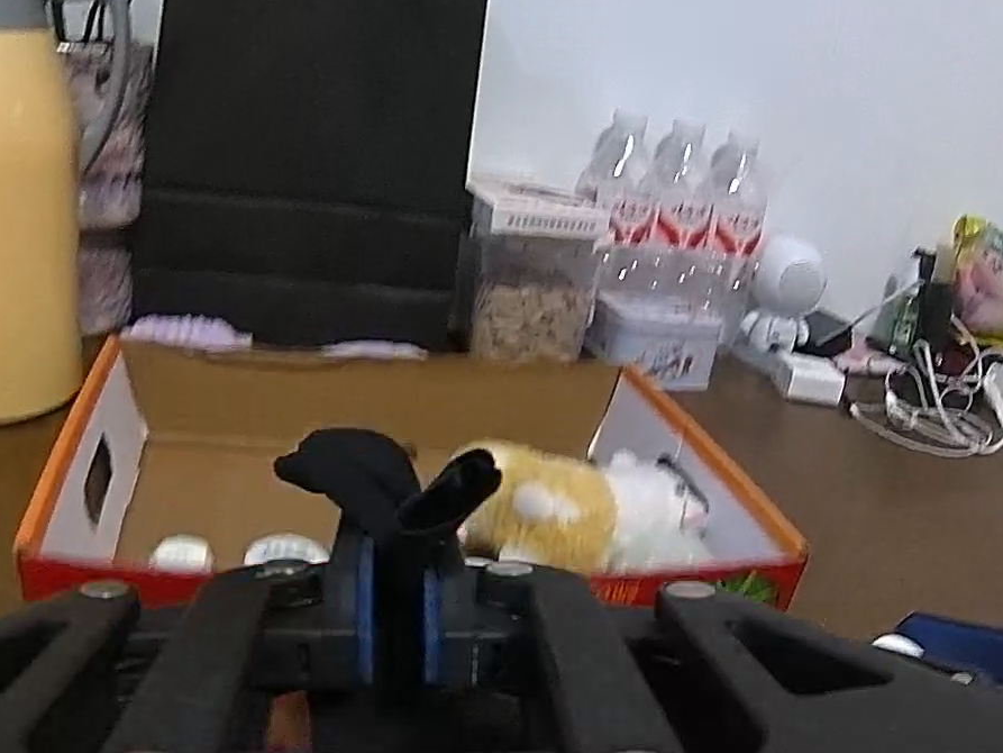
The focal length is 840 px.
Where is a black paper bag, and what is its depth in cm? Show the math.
Location: (309, 127)
Opposite edges: (156, 75), (473, 109)
Size in pixels = √((473 - 156)² + (109 - 75)²) = 319 px
True size ≈ 24.7 cm
Distance from the camera = focal length × true size / size in pixels = 840 × 24.7 / 319 = 65.0 cm
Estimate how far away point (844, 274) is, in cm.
83.3
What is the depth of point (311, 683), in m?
0.10
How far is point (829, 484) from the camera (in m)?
0.55
